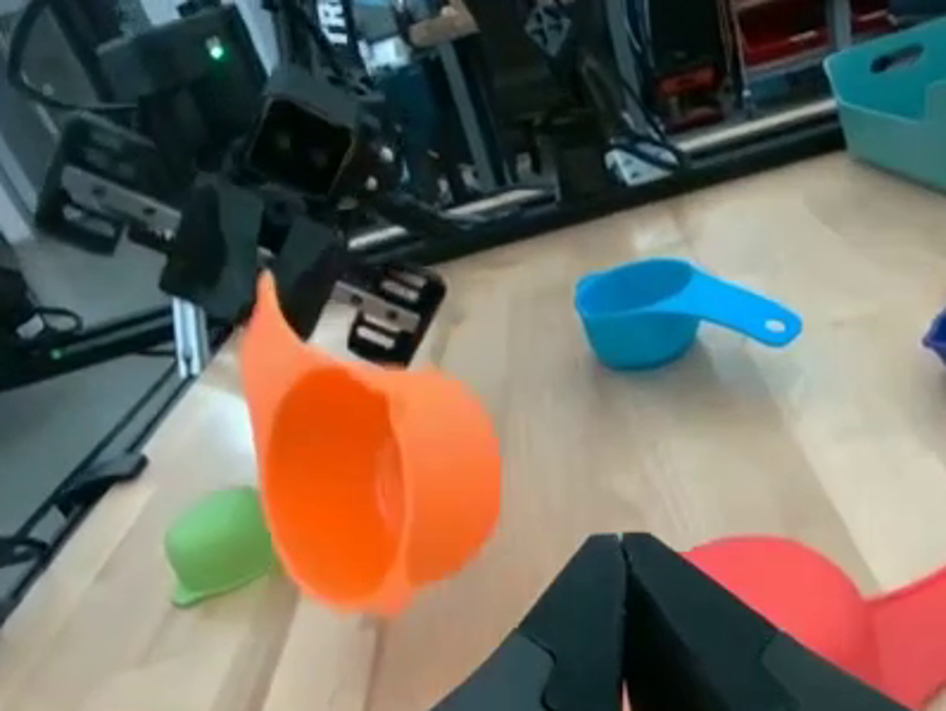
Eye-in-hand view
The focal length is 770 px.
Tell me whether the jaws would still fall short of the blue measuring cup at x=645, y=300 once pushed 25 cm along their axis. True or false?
true

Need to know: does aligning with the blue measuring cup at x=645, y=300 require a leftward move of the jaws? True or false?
false

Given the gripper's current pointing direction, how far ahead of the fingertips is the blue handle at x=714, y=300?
30.0 cm

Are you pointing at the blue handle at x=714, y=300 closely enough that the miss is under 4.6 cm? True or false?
false

